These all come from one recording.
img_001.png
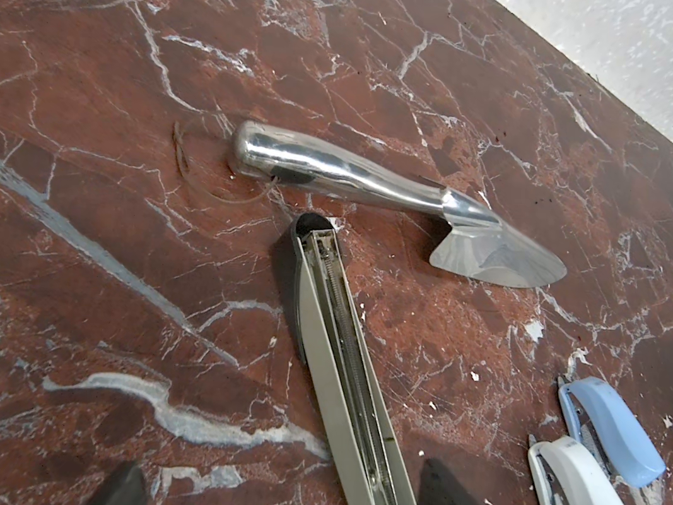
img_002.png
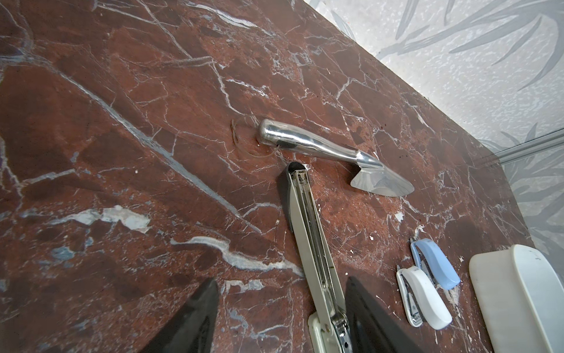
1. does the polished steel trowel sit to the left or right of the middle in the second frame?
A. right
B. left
A
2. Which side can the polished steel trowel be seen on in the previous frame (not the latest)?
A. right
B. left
A
